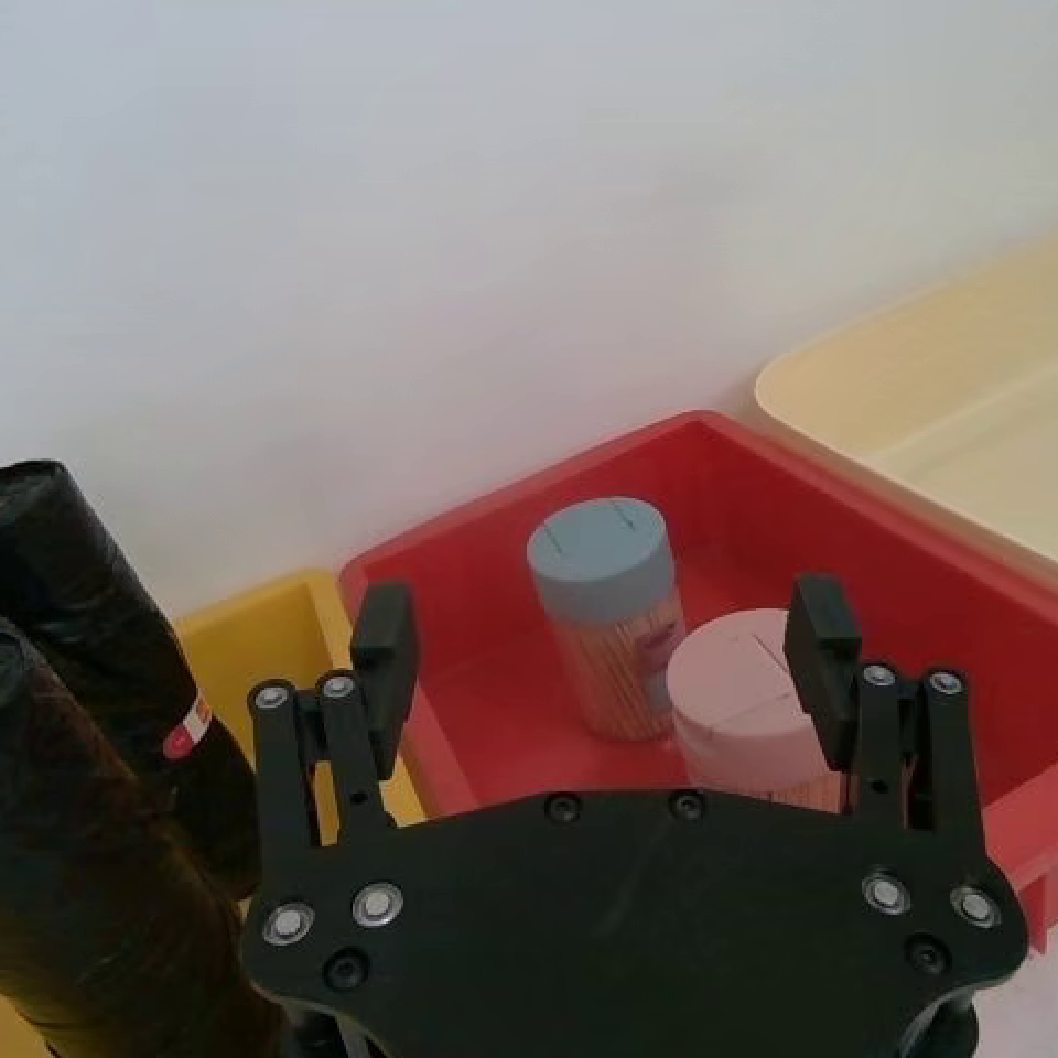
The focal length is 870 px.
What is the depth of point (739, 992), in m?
0.095
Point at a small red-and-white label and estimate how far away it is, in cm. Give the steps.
Pixel: (186, 737)
Endpoints: (168, 759), (208, 706)
Apparent size = sqrt((208 - 168)^2 + (759 - 706)^2) = 66 px
Physical size: about 2.0 cm
Depth = focal length * physical size / apparent size = 870 * 2.0 / 66 = 26.4 cm
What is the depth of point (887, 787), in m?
0.136
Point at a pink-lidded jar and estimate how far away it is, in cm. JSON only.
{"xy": [748, 739], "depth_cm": 21.6}
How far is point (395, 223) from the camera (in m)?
0.327
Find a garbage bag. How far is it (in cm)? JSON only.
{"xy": [23, 847], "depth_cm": 16.3}
